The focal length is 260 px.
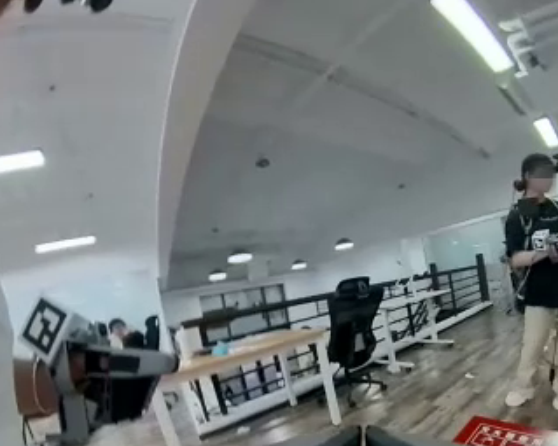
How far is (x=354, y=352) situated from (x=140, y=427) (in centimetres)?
249.3

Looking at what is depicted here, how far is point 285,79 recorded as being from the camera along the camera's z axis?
3003 millimetres

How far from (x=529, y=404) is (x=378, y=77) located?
3.63 metres

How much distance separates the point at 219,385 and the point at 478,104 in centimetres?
480.8

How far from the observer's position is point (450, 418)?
114.4 centimetres

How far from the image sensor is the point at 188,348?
1702 mm

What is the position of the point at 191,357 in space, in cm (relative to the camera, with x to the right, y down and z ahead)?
(-63.4, 85.7, 167.6)

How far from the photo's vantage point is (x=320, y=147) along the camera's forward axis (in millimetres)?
4333

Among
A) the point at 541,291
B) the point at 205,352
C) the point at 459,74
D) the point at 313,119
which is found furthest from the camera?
the point at 313,119

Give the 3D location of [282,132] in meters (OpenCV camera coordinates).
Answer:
(0.015, -1.279, 3.894)

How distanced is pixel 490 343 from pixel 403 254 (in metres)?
2.87

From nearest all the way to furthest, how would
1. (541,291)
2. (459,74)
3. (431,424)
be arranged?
(541,291) < (431,424) < (459,74)

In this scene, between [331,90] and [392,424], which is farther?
[331,90]

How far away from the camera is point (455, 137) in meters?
3.89

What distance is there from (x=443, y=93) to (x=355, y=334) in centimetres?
335.8

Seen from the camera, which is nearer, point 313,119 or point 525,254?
point 525,254

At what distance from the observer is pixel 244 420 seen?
2.02 meters

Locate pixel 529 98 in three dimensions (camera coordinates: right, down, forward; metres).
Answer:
(2.538, -1.617, 2.103)

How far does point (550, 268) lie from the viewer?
93.4cm

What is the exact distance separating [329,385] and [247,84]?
3108 millimetres

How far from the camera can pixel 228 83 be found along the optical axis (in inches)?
117.34

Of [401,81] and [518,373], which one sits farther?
[401,81]

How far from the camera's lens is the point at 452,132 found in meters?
3.84
